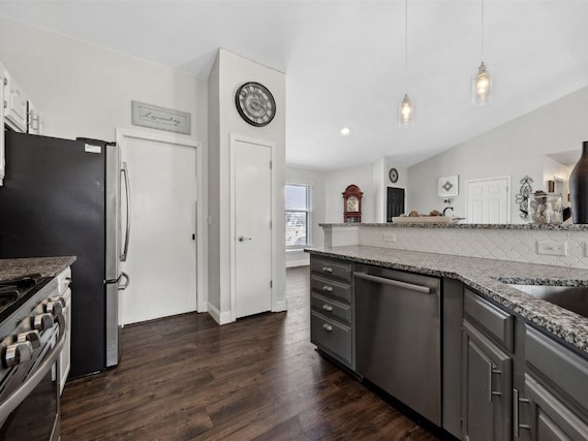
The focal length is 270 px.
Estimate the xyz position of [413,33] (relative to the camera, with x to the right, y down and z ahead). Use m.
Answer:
(1.31, -2.04, 2.89)

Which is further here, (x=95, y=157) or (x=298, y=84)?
(x=298, y=84)

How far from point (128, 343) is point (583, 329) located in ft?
9.70

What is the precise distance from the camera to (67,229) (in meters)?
1.84

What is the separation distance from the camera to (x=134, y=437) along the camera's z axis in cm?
141

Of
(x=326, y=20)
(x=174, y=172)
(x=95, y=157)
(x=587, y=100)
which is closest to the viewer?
(x=95, y=157)

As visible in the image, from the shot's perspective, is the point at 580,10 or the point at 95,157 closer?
the point at 95,157

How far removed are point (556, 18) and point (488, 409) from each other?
13.5 feet

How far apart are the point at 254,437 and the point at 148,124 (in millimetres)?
3028

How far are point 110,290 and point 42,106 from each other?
6.21 ft

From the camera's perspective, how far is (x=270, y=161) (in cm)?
323

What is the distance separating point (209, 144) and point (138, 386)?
8.13ft

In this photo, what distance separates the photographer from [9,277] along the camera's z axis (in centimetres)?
126

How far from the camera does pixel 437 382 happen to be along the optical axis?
1.31m

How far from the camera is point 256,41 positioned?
2.81 meters

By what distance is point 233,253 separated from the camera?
9.76 ft

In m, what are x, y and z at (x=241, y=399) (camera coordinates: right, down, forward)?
(-0.32, 1.10, 1.68)

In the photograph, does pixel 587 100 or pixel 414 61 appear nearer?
pixel 414 61

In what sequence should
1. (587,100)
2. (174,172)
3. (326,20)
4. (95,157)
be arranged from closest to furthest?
(95,157) → (326,20) → (174,172) → (587,100)

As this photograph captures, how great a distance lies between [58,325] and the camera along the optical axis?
114 cm

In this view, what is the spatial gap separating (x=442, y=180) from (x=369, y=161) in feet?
6.02

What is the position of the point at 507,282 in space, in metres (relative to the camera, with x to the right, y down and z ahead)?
(0.93, 0.27, 1.14)

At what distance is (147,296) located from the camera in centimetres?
301
